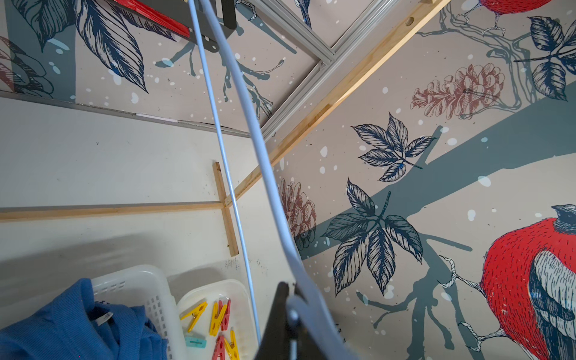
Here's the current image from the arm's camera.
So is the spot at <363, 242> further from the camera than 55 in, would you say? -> No.
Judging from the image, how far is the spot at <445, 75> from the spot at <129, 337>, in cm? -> Roughly 75.8 cm.
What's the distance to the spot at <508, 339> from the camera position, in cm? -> Roughly 42.5 cm.
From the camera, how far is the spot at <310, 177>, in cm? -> Roughly 75.1 cm.
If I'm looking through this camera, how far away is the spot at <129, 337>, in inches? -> Roughly 10.4 in.
